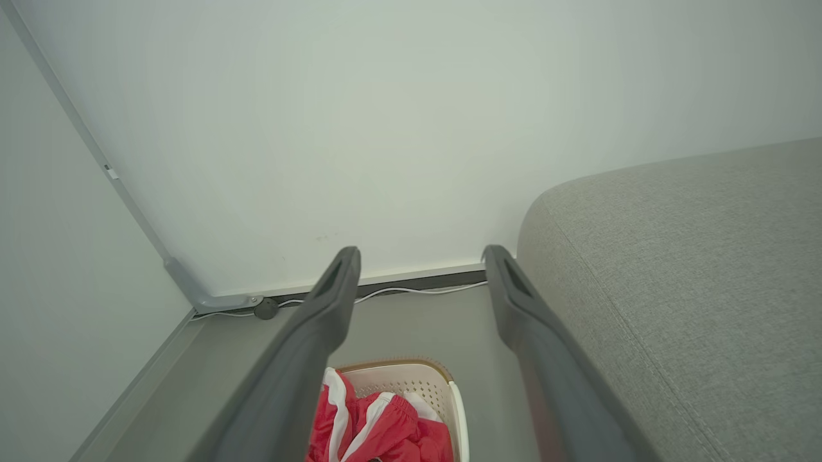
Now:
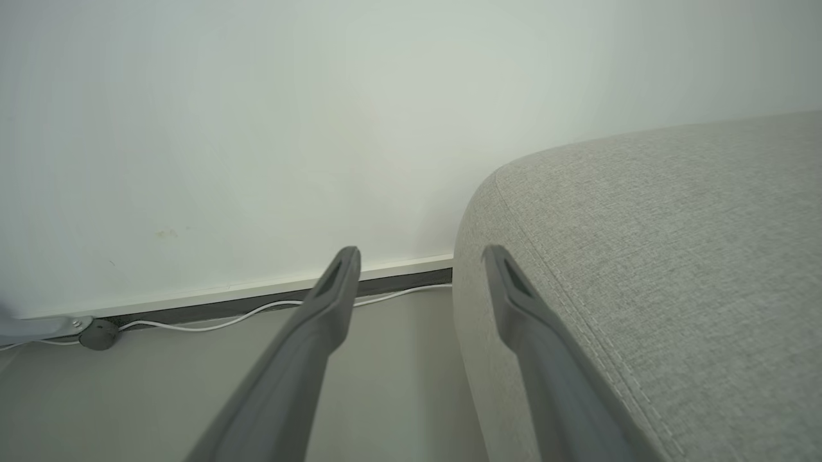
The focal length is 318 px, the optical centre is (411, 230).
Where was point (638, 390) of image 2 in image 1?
[597, 272]
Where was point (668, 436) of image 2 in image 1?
[605, 284]
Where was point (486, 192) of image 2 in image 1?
[536, 204]
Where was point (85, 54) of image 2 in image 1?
[300, 131]
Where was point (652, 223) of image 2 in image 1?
[617, 212]
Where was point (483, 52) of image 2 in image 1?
[533, 119]
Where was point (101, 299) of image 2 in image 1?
[270, 284]
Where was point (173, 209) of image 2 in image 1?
[330, 221]
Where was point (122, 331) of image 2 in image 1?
[280, 307]
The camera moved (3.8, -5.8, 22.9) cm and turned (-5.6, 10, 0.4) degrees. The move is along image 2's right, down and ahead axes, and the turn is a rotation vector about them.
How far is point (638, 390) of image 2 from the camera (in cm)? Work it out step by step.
Same point in image 1: (597, 272)
Lens distortion: small
With the camera's turn undone = (597, 272) rotated by (5.6, -10, -0.4) degrees = (528, 238)
Shift in y = 238 - 390 = -152 px
Pixels from centre = 238 - 230 = 8 px
Depth = (focal length × move down - pixels from centre × move ahead) / shift = (318 × (-5.8) - 8 × 22.9) / (-152) = (-1844.4 - 183.2) / (-152) = -2027.6 / (-152) = 13.3 cm
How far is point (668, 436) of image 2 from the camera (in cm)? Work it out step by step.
Same point in image 1: (605, 284)
Lens distortion: too large to triangulate
Depth ≈ 11.4 cm
